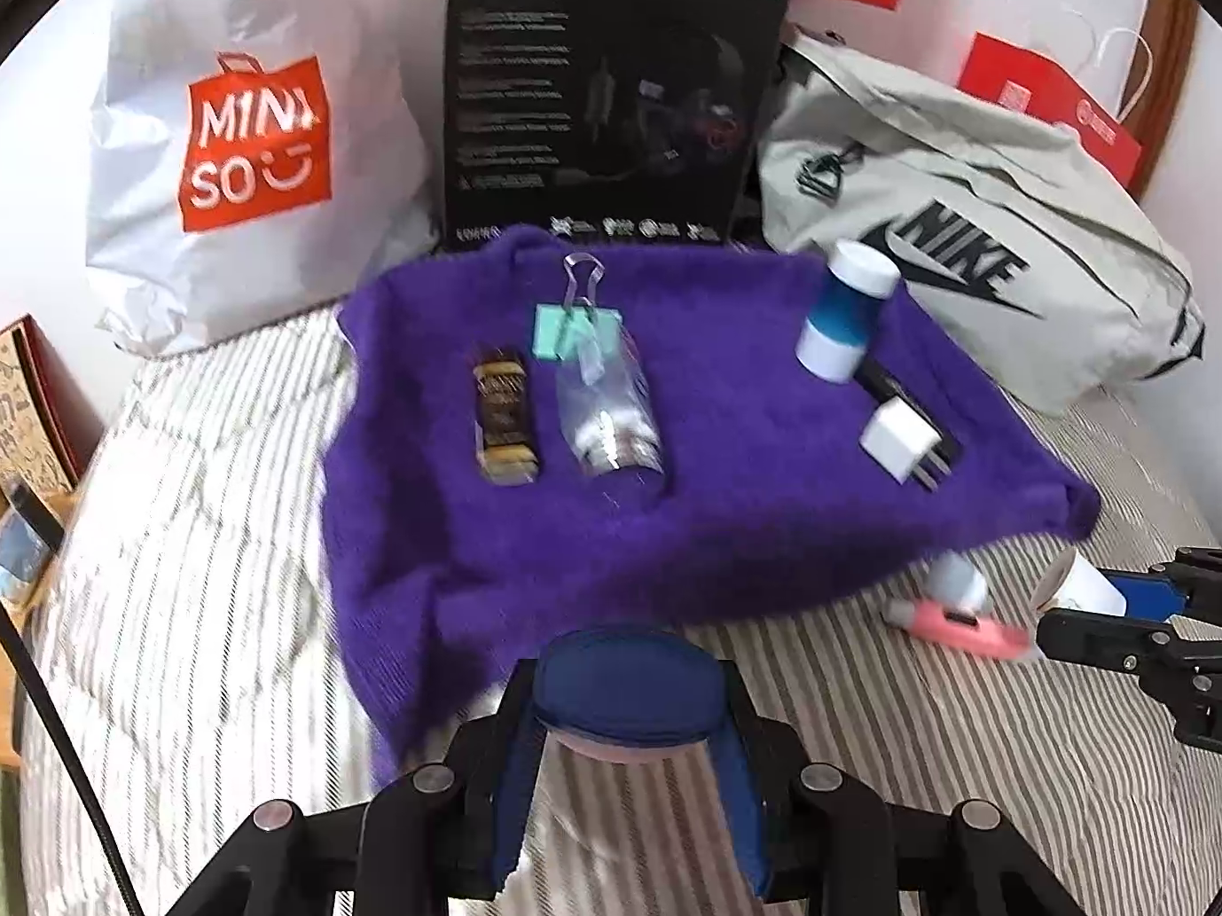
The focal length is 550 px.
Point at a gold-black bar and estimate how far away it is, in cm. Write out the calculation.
Location: (503, 414)
Edge pixels: (476, 422), (531, 414)
Size in pixels = √((531 - 476)² + (422 - 414)²) = 56 px
Actual size ≈ 2.3 cm
Distance from the camera = focal length · actual size / size in pixels = 550 · 2.3 / 56 = 22.6 cm
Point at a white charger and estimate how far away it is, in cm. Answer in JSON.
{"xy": [898, 442], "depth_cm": 22.8}
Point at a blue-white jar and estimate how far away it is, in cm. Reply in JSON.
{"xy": [847, 306], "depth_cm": 24.3}
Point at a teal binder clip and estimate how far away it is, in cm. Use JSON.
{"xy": [567, 324], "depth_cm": 25.0}
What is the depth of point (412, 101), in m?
0.225
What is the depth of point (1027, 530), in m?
0.231
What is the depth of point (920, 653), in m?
0.194
